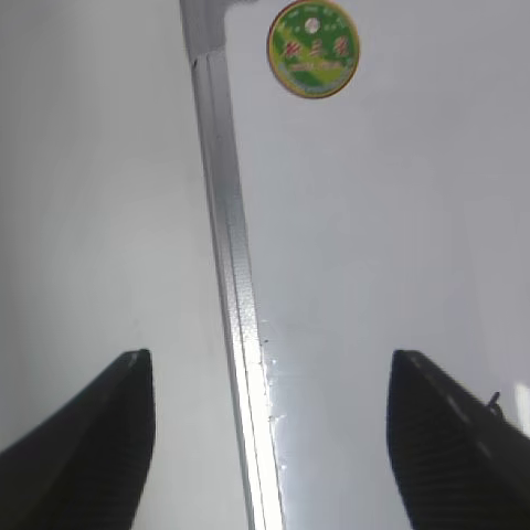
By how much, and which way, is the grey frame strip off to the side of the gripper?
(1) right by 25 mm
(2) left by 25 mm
(2)
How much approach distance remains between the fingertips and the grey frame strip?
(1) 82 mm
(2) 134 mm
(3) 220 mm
(3)
